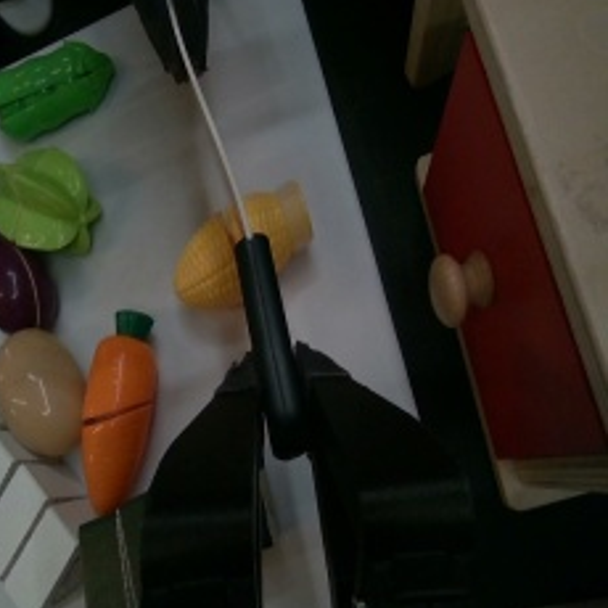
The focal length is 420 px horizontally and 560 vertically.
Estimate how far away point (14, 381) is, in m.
0.21
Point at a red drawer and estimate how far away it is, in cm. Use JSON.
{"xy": [535, 400], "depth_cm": 15.4}
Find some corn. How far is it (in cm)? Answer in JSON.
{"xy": [207, 276], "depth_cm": 20.6}
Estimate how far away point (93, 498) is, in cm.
20.7
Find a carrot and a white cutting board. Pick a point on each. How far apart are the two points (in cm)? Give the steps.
Carrot: at (120, 395), depth ≈ 20.9 cm
White cutting board: at (146, 154), depth ≈ 26.8 cm
Gap across the image ≈ 10.9 cm
Depth gap = 26.8 − 20.9 = 5.9 cm
Distance = √(gap across the image² + depth gap²) = √(10.9² + 5.9²) = 12.4 cm
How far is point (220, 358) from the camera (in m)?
0.23
